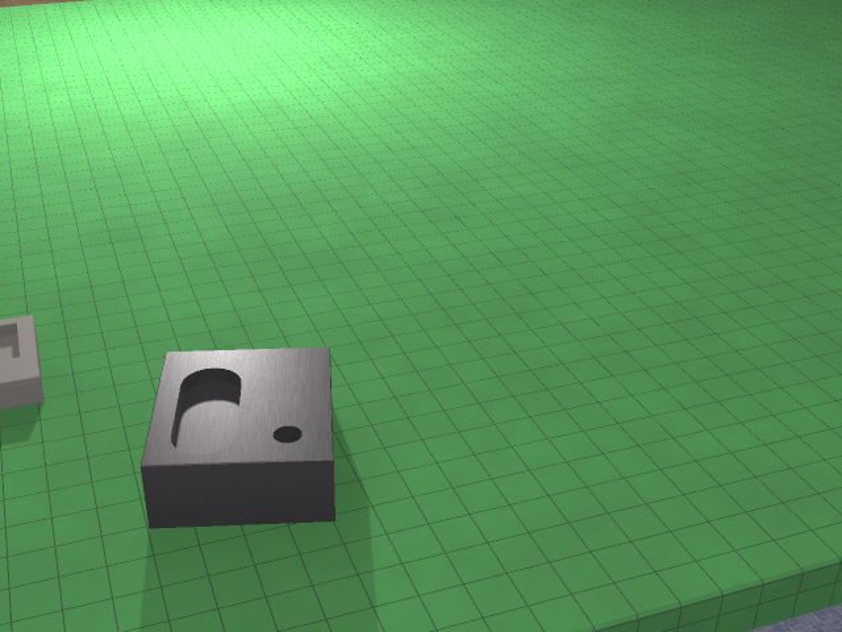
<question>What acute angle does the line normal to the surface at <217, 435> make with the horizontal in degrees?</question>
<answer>90</answer>
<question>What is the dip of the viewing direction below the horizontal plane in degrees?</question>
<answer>30</answer>
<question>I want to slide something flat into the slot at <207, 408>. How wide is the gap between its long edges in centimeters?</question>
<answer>3</answer>
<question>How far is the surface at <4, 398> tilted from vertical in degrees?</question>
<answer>0</answer>
